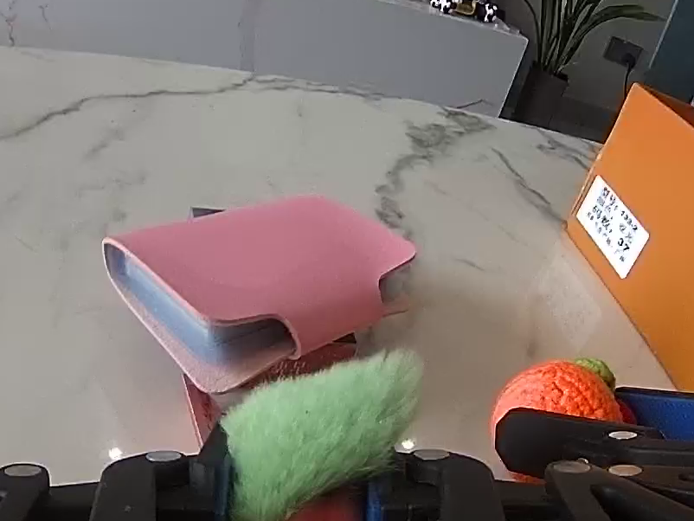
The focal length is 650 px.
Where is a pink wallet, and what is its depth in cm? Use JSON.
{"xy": [247, 288], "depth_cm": 21.5}
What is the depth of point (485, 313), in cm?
32.4
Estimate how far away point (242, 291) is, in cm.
21.2
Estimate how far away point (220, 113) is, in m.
0.441
